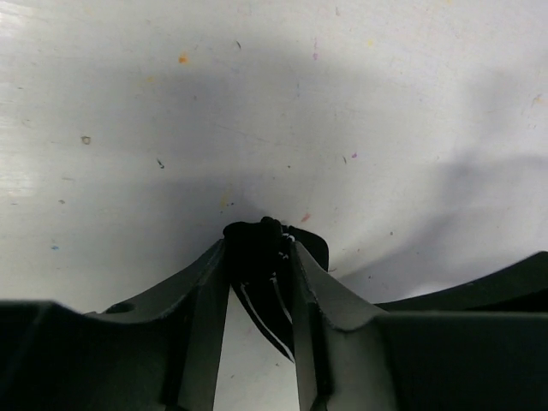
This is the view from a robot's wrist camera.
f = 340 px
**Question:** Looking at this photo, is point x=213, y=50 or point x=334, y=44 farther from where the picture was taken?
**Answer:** Point x=334, y=44

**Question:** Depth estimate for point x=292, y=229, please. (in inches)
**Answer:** Approx. 6.7 inches

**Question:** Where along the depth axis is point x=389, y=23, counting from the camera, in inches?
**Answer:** Approx. 6.3 inches

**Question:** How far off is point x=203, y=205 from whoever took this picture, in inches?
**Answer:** Approx. 5.6 inches

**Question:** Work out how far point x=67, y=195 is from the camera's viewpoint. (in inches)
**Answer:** Approx. 4.5 inches

